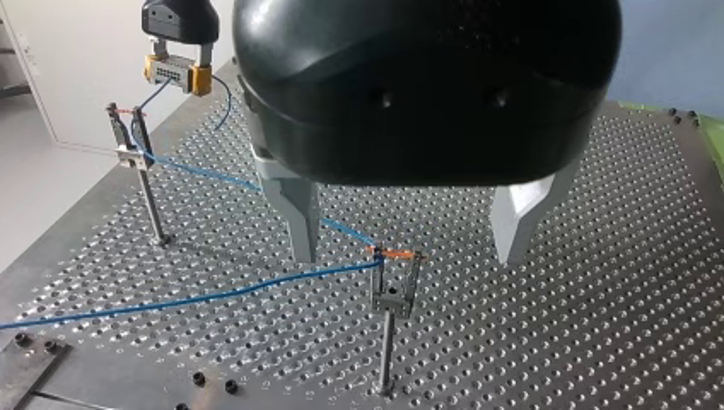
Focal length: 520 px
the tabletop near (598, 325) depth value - 20.5 inches
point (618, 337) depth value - 20.1 inches
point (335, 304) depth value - 20.8 inches
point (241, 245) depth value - 23.3 inches
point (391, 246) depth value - 23.5 inches
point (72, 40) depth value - 64.8 inches
